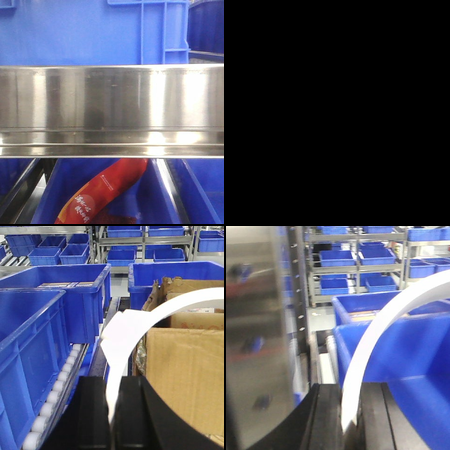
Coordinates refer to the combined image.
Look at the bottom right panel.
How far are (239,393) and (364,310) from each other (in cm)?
87.5

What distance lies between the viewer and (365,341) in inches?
4.39

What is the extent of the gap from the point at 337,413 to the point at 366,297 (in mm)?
952

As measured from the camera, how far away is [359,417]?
92 millimetres

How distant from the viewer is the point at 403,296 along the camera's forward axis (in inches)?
4.40

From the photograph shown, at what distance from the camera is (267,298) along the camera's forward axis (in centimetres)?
15.9

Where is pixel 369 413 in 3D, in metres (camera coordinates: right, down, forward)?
(0.011, 0.026, 0.087)

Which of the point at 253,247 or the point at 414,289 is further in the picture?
the point at 253,247

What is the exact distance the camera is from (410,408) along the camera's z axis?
1.736 feet

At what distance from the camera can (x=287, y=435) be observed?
75mm

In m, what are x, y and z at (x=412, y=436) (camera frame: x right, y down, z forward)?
(0.023, 0.030, 0.076)

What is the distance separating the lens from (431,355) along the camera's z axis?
0.63 m

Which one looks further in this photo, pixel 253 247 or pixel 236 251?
pixel 253 247

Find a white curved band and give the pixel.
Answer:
(374,328)

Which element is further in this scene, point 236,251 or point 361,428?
point 236,251

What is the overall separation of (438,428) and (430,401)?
0.260 ft

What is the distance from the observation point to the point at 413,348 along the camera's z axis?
0.61 m
